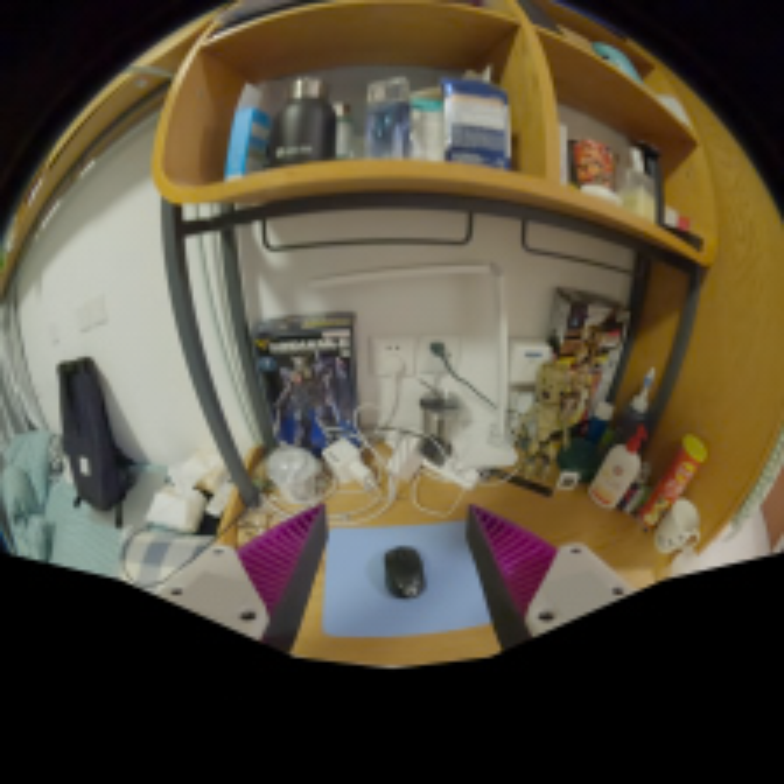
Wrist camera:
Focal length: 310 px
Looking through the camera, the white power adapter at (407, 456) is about 57 centimetres away.
